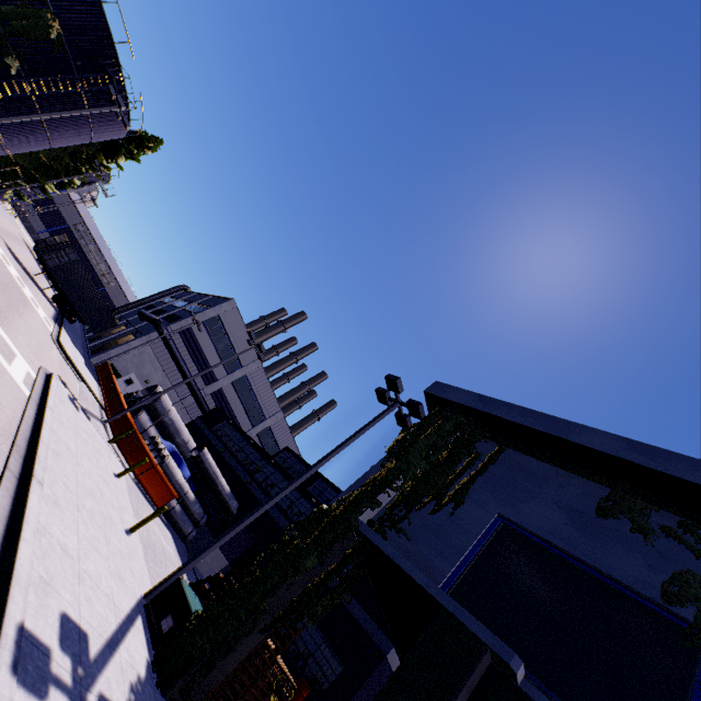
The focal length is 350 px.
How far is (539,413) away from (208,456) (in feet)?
64.5

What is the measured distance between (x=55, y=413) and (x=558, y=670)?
569 inches

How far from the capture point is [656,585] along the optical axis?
670 cm

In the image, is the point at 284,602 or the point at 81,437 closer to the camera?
the point at 284,602

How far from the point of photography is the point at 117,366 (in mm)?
34906

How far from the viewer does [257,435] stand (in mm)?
45781

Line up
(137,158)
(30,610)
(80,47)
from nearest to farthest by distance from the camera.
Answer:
(30,610)
(80,47)
(137,158)

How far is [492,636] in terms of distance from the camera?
6285 millimetres

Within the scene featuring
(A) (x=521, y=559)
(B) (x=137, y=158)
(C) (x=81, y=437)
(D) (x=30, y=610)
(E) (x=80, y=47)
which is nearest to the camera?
(D) (x=30, y=610)

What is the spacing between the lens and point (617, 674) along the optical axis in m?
5.89

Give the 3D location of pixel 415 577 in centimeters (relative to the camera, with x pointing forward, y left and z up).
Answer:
(755, -140, -490)

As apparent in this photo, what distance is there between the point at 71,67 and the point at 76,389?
2324cm

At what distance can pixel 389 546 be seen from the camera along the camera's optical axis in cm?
836

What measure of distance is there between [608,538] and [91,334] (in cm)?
5549

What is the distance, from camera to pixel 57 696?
13.9 ft

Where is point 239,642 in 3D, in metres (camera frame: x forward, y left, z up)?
(7.78, 2.47, -6.48)

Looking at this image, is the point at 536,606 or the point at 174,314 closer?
the point at 536,606

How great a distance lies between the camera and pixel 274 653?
10.1 meters

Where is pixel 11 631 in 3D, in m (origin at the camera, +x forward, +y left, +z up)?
(4.10, 3.97, -3.29)

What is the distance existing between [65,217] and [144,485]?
232 feet

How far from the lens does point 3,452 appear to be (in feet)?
23.5

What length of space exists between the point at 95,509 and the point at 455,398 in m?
11.0
